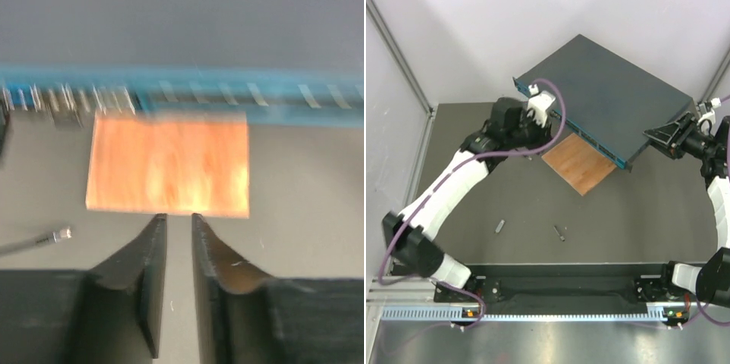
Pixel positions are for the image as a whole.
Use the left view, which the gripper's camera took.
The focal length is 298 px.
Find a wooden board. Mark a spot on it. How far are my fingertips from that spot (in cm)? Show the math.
Where the fingertips would meet: at (178, 220), depth ~ 14.9 cm
Wooden board: at (169, 162), depth ~ 41.8 cm
Forward = object depth - fingertip depth = 41.8 - 14.9 = 26.9 cm
Right of the fingertips ~ -1.1 cm
Down from the fingertips ~ -4.7 cm
Distance = sqrt(forward**2 + right**2 + down**2) = sqrt(26.9**2 + (-1.1)**2 + (-4.7)**2) = 27.3 cm
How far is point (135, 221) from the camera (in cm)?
40.9
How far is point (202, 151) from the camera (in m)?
0.424
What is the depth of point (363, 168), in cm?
43.9
